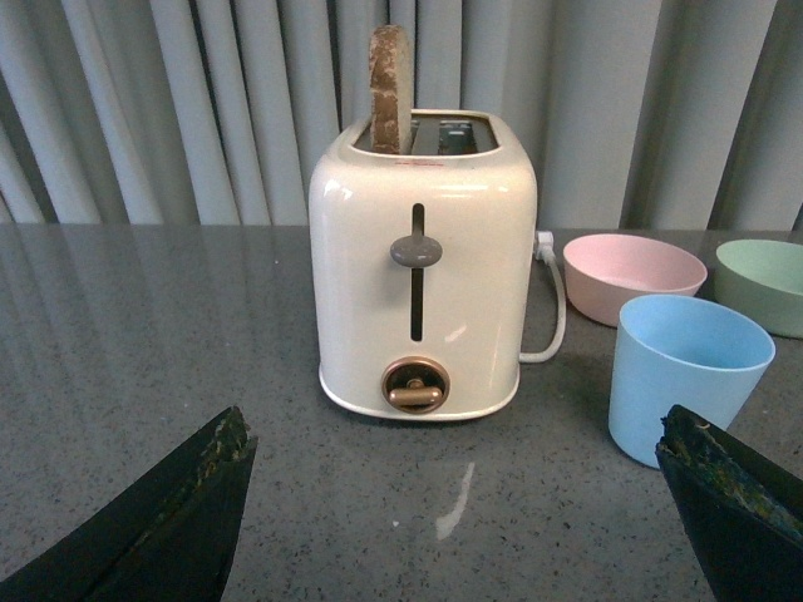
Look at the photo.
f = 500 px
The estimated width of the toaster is 11.7 cm.
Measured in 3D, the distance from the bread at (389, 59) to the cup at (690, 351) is 25.0 cm.
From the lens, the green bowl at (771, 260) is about 47.4 cm away.
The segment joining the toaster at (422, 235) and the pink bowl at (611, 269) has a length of 31.5 cm.
